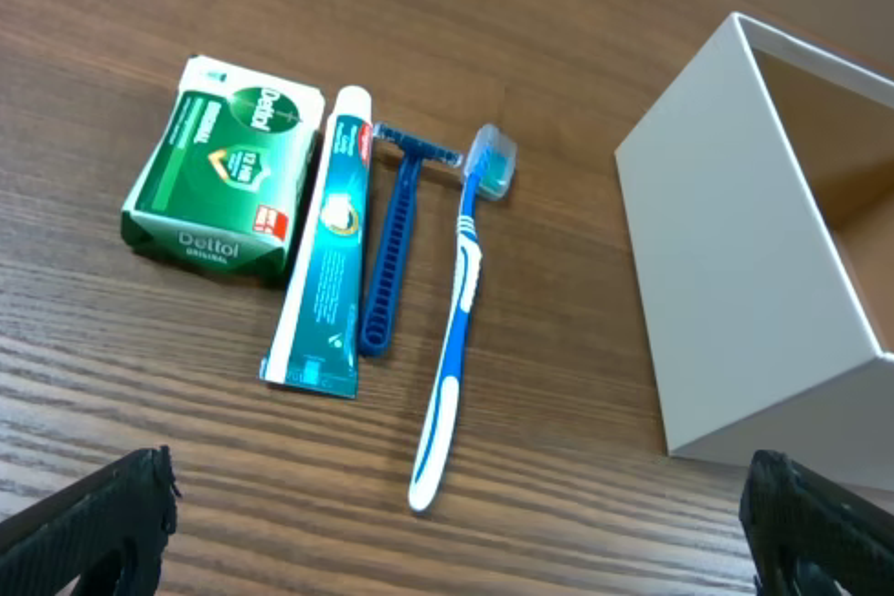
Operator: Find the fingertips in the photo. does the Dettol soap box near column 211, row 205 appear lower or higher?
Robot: higher
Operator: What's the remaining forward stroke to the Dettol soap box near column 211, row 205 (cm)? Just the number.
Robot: 12.3
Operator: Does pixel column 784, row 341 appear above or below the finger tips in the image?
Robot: above
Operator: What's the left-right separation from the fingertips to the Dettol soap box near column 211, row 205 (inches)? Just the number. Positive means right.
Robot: -3.4
